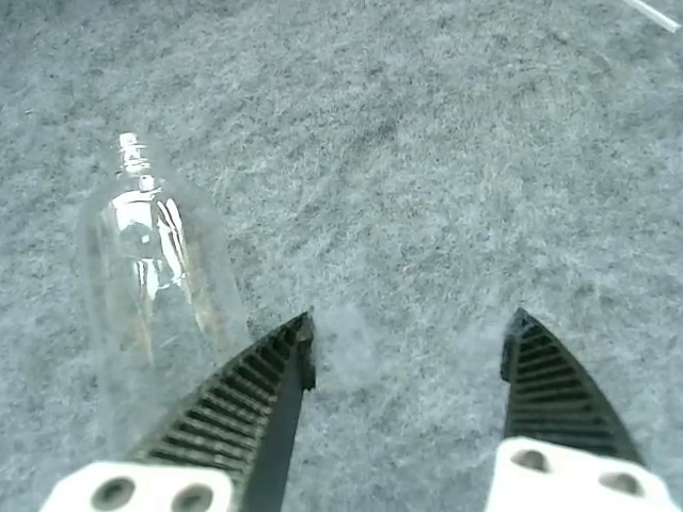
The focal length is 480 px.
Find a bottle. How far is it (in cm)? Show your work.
Pixel: (167, 317)
Edges: (85, 300), (234, 280)
Size in the image = √((234 − 85)² + (300 − 280)²) = 150 px
Actual size ≈ 5.2 cm
Distance = focal length × actual size ÷ size in the image = 480 × 5.2 ÷ 150 = 16.6 cm
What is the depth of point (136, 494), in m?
0.07
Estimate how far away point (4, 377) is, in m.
0.16
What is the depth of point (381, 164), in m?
0.17
